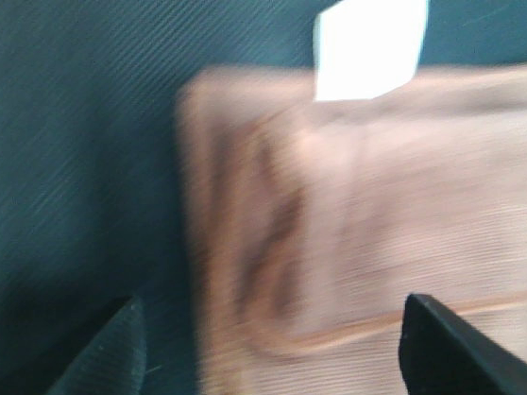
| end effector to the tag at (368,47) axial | 6.0 centimeters. |
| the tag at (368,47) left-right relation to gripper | Right. |
